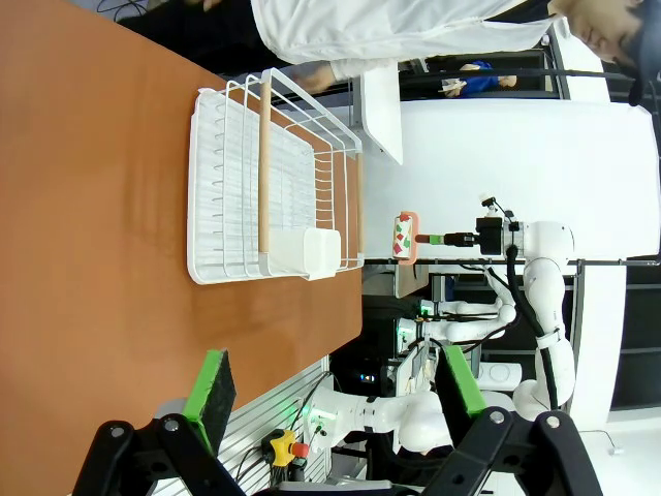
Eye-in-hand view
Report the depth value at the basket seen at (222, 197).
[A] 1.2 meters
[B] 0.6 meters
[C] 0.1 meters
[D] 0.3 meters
[B]
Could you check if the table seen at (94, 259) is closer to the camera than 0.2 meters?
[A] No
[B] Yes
[A]
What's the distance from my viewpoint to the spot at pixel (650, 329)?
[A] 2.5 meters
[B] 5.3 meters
[A]
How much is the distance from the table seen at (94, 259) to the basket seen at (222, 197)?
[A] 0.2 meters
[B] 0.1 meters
[A]
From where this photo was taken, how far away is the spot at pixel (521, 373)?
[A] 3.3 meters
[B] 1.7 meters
[A]
